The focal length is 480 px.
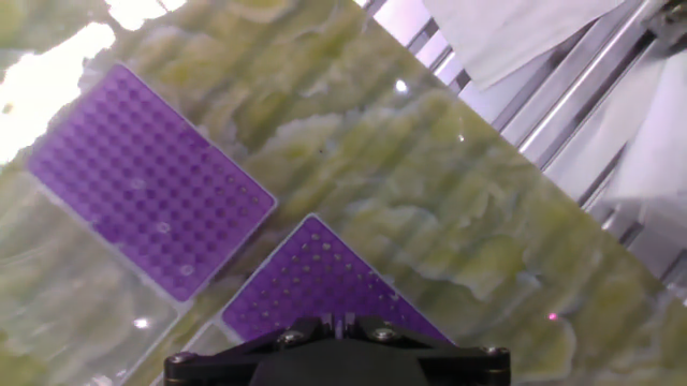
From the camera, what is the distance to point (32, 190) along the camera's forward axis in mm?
319

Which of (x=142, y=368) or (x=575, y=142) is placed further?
(x=575, y=142)

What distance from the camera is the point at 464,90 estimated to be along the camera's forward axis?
1.110ft

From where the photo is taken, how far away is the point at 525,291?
0.334 metres

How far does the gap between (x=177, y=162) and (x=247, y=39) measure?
10.4cm

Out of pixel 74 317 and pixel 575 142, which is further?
pixel 575 142

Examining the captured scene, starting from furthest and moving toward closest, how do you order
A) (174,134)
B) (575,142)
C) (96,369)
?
1. (575,142)
2. (96,369)
3. (174,134)

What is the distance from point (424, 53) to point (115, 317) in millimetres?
274

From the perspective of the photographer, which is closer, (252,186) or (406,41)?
(252,186)

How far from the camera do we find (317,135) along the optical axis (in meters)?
0.330

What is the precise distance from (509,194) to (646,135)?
96 mm

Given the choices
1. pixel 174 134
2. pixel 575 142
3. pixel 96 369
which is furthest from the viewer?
pixel 575 142

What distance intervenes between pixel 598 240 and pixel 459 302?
106mm

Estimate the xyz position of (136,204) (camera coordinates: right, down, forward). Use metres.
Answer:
(-0.120, 0.009, 0.278)

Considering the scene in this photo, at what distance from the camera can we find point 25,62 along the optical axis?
32.1 cm

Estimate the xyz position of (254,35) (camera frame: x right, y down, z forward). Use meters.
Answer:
(-0.062, -0.104, 0.330)

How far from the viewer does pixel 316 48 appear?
0.332 metres

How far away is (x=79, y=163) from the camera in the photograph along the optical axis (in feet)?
0.910

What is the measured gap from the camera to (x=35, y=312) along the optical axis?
1.040 feet

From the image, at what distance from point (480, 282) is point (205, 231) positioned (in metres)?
0.185

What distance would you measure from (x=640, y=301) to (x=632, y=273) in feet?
0.066

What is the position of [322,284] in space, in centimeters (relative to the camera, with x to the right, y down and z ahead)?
(-1.4, 5.5, 28.1)

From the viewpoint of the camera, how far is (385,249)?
330 millimetres
